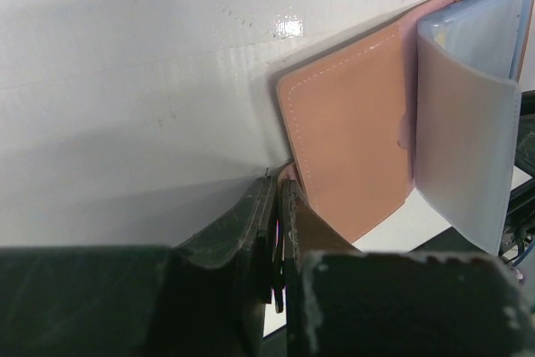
**Question:** Along the approach axis only, how far from the fingertips to the tan-brown leather bifold card holder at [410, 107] in centimetres? Roughly is fine.
**Answer:** 4

**Question:** From the jaws, how far left or right is the tan-brown leather bifold card holder in centimetres? Roughly is fine. Positive means left.
**Answer:** -6

